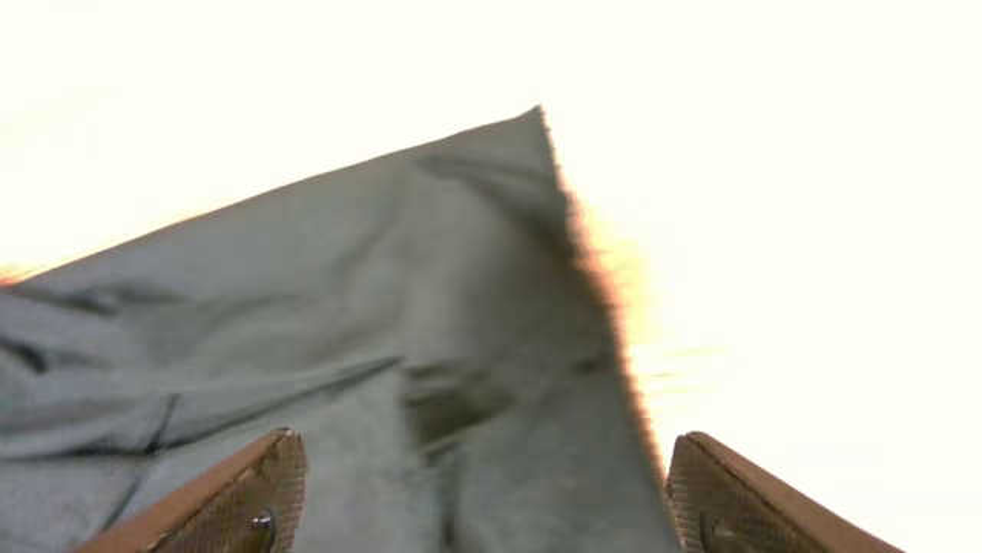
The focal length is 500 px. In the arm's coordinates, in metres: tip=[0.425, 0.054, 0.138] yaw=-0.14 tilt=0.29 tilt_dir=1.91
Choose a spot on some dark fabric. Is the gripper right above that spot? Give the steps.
Dark fabric: at (365, 312)
Where the gripper would land: (530, 296)
Error right in the picture ≈ -0.083 m
Error up in the picture ≈ -0.012 m
Picture right, in the arm's axes = (cos(yaw), sin(yaw)) = (cos(-0.14), sin(-0.14)) = (0.990, -0.140)
Picture up, in the arm's axes = (-sin(yaw), cos(yaw)) = (0.140, 0.990)
Move = error right × picture right + error up × picture up = -0.083 × (0.990, -0.140) + (-0.012) × (0.140, 0.990) = (-0.084, 0.000) m
Goal = tip + move = (0.425, 0.054) + (-0.084, 0.000) = (0.341, 0.054) m
Length of the move = √((-0.084)² + 0.000²) = 0.084 m
Lined up (within 0.02 m)? 0.084 ≥ 0.02, so no
